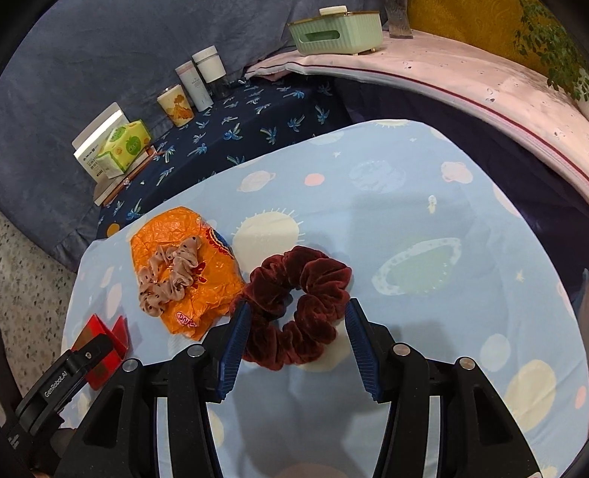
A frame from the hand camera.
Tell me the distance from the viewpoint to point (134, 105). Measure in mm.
About 527mm
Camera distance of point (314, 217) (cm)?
About 19.1cm
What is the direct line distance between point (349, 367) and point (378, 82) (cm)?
About 41.2cm
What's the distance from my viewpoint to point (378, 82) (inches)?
About 12.3in
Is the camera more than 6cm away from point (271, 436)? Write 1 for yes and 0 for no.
1
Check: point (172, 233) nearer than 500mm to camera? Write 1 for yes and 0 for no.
1
